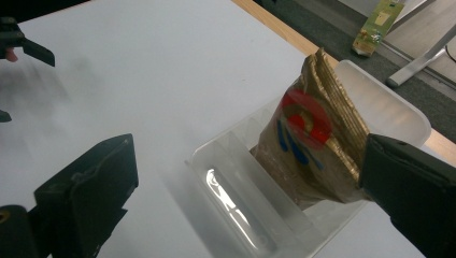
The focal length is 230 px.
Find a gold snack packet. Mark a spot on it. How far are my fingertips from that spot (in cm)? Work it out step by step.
Where the fingertips would meet: at (246, 142), depth ≈ 11.2 cm
Gold snack packet: at (308, 152), depth ≈ 16.4 cm
Forward = object depth − fingertip depth = 16.4 − 11.2 = 5.2 cm
Right of the fingertips ≈ 4.7 cm
Down from the fingertips ≈ 1.0 cm
Distance = √(forward² + right² + down²) = √(5.2² + 4.7² + 1.0²) = 7.1 cm
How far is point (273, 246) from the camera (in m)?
0.262
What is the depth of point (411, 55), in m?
1.316
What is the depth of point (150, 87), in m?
0.370
